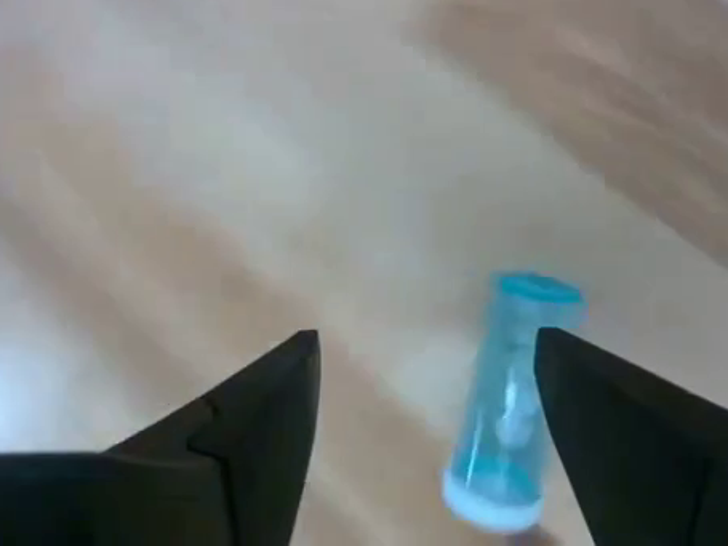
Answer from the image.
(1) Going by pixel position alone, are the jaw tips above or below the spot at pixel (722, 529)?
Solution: The jaw tips appear above the spot at pixel (722, 529) in the shot.
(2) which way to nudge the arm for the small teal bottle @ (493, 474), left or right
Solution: Going by the photo, right.
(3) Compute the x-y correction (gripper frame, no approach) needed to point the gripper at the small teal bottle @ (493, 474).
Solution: It's 0.022 meters right and 0.050 meters down in the gripper's frame.
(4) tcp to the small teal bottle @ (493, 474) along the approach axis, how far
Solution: Approximately 0.020 meters.
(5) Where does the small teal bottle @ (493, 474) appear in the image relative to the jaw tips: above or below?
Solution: The small teal bottle @ (493, 474) appears below the jaw tips in the image.
